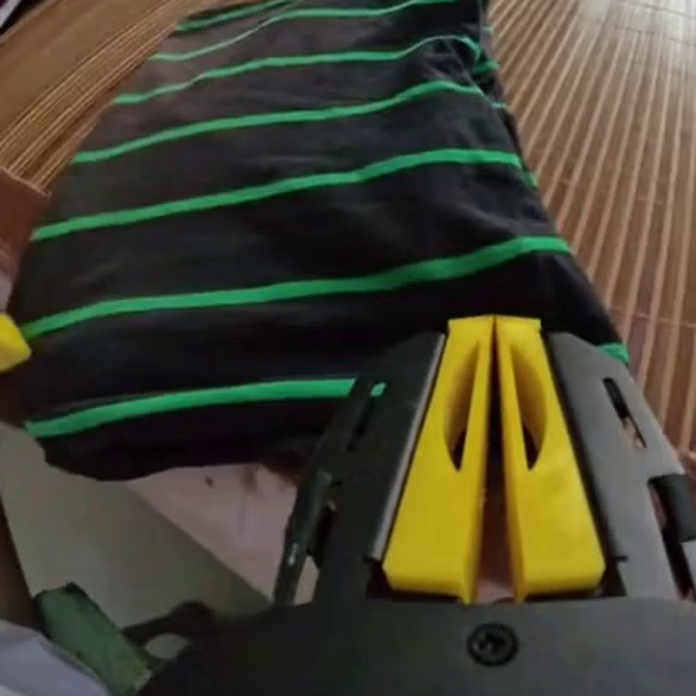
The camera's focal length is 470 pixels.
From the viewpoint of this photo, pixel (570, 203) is 21.4 cm away.
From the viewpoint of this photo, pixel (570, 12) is 30.1 cm away.
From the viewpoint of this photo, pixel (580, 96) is 24.9 cm away.
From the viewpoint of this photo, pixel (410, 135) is 23.6 cm away.
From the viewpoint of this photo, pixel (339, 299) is 20.6 cm away.
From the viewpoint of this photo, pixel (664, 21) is 27.2 cm away.
